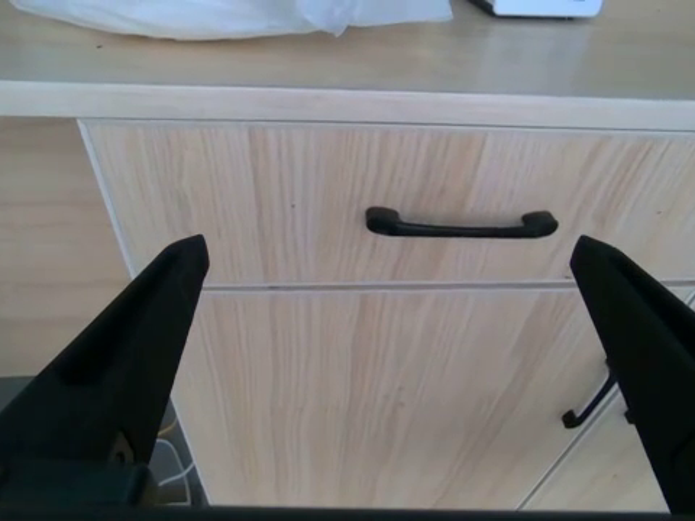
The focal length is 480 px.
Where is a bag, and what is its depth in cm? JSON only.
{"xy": [274, 22], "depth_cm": 26.0}
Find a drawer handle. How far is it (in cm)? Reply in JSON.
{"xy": [382, 217], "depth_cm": 28.1}
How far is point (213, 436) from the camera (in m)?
0.469
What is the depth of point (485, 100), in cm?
24.4
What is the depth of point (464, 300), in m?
0.354
